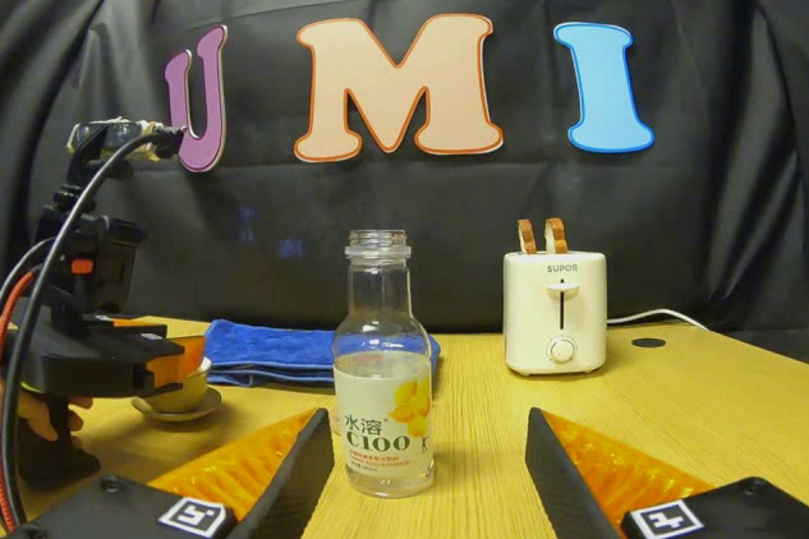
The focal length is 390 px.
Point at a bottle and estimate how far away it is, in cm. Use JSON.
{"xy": [380, 340], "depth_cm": 21.4}
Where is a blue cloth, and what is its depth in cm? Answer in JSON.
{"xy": [261, 355], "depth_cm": 41.5}
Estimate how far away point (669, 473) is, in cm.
8.1
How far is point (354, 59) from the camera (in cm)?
58.3
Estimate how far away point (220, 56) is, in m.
0.574
